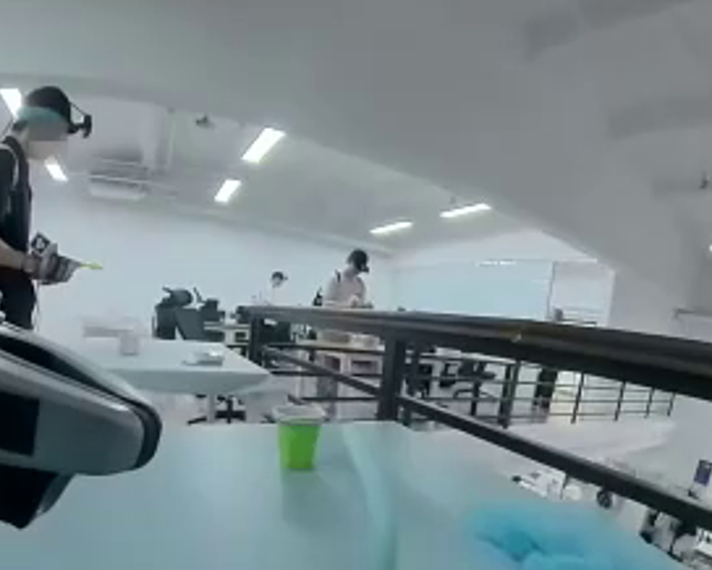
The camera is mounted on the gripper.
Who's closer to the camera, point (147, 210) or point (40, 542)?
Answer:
point (40, 542)
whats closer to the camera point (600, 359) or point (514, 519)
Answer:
point (514, 519)
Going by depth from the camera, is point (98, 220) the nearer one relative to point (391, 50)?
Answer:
No.
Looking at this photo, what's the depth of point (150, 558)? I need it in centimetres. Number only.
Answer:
29.2
